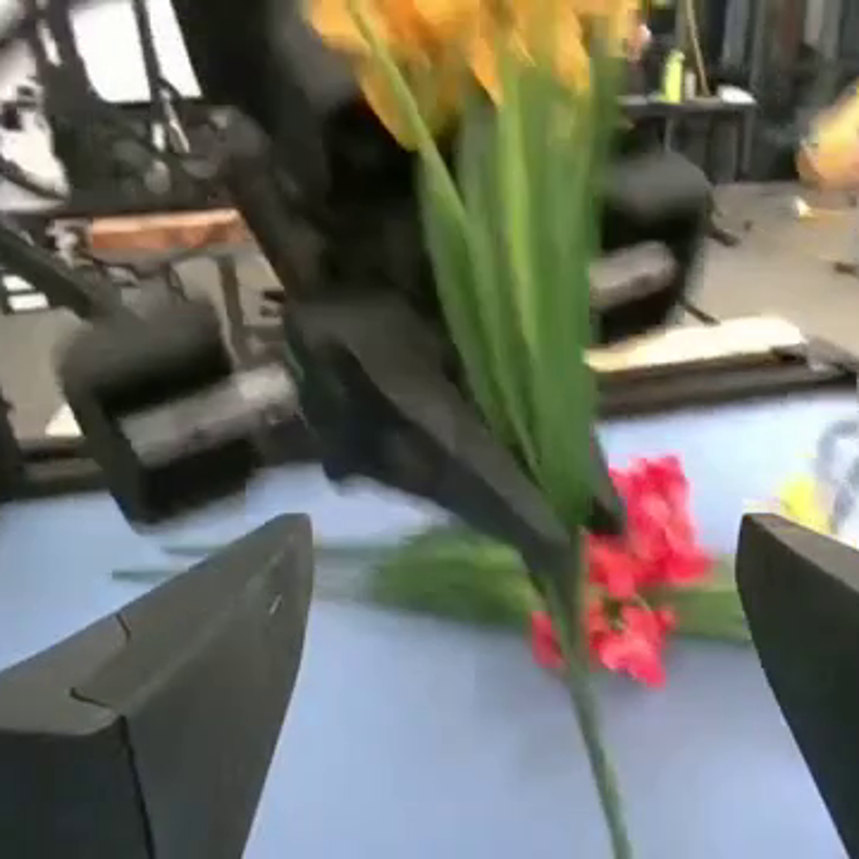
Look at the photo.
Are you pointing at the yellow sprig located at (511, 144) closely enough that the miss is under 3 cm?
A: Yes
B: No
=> B
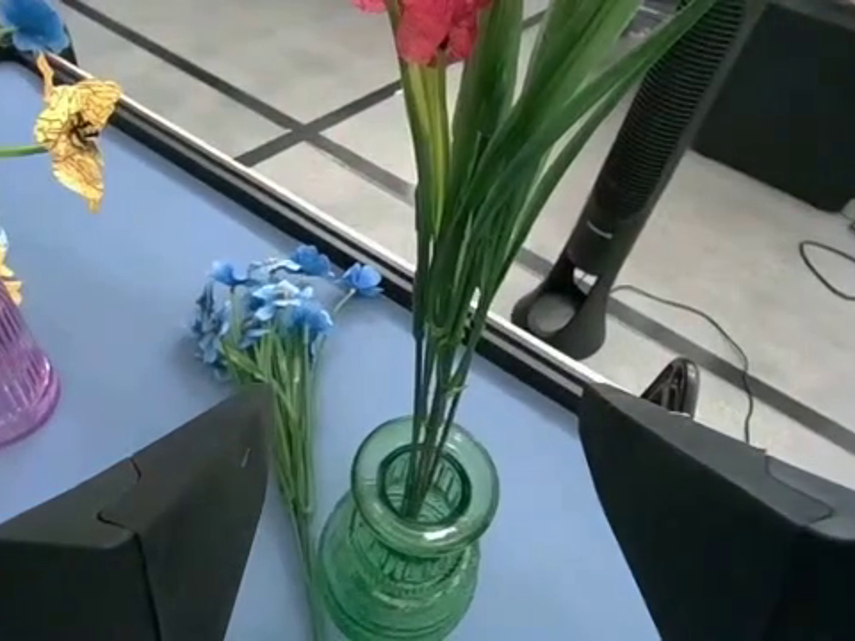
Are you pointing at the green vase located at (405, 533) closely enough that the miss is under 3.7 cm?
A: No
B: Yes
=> A
